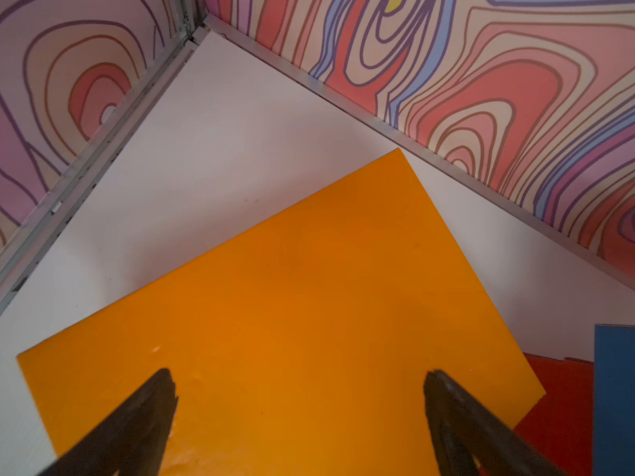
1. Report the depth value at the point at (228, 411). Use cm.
18.6cm
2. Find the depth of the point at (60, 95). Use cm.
27.5cm
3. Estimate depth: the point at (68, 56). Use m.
0.264m
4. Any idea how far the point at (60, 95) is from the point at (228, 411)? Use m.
0.361m
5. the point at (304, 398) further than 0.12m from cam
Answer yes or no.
yes
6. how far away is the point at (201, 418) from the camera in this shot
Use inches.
7.1in
